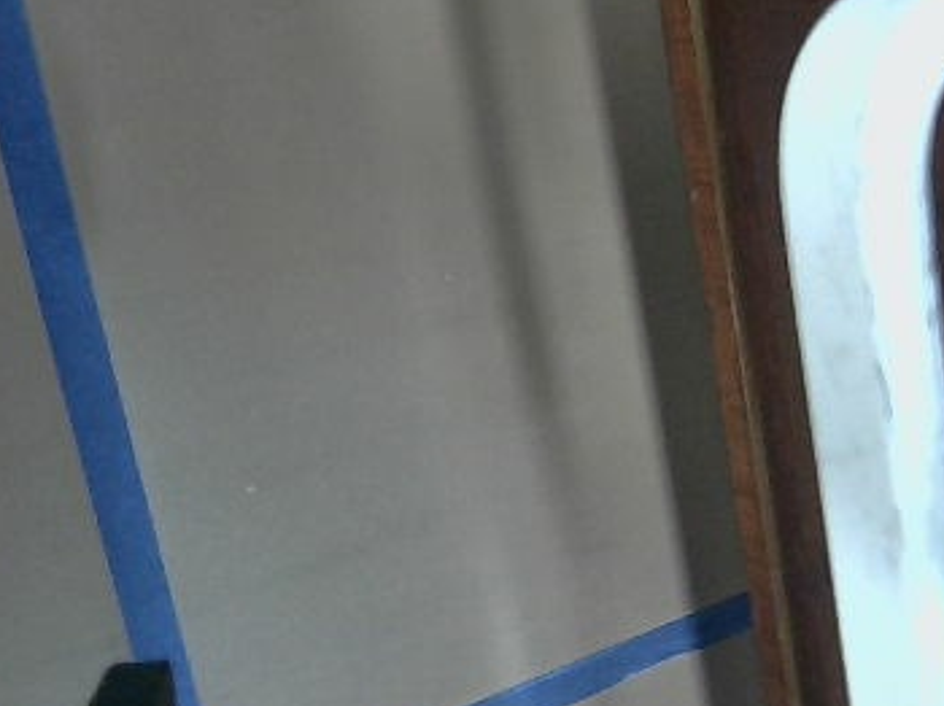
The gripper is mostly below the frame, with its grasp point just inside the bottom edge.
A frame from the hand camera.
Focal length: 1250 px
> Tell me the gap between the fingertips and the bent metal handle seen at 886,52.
8.9 cm
